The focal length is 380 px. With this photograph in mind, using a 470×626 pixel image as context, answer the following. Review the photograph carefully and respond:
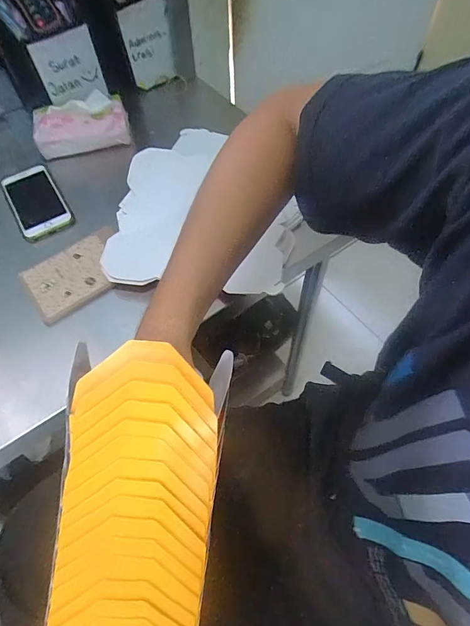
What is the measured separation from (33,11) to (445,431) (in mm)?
838

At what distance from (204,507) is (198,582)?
49 mm

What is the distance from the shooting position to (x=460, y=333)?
0.713 feet

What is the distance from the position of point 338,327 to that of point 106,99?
1079 mm

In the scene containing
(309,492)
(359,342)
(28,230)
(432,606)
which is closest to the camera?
(432,606)

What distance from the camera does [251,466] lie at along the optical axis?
1.435ft

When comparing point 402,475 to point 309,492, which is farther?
point 309,492

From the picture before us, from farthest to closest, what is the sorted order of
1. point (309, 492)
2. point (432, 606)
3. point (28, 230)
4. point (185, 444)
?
point (28, 230), point (309, 492), point (432, 606), point (185, 444)

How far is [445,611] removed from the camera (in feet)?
0.872

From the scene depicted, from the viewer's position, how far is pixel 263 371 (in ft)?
3.797

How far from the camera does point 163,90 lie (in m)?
0.785

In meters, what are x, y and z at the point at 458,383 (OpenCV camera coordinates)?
(0.132, 0.042, 0.226)

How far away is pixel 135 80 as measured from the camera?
78.6 centimetres

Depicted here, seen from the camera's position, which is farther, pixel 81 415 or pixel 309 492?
pixel 309 492

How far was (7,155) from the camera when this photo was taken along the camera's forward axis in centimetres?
76.8

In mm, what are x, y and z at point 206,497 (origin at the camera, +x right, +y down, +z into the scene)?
(-19, 124, 250)

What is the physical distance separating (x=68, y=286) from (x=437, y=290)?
459mm

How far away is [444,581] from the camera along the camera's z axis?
263 mm

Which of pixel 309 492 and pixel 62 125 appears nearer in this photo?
pixel 309 492

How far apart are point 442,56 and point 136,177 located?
18.51 inches

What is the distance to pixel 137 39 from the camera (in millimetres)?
735

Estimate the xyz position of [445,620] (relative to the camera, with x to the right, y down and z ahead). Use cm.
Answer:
(15.0, 22.1, 26.8)

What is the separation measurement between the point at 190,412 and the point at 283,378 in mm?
944
